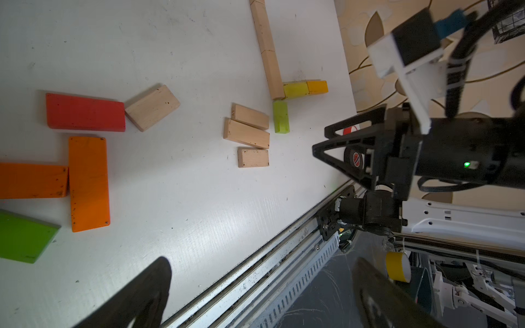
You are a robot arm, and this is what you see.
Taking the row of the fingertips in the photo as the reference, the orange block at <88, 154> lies above it.
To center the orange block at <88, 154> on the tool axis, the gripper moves 177 mm left and 12 mm up.
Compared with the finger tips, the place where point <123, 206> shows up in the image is higher.
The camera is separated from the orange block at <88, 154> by 186 mm.
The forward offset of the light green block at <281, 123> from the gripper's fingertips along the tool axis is 305 mm.
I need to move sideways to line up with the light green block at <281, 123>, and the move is 42 mm right.
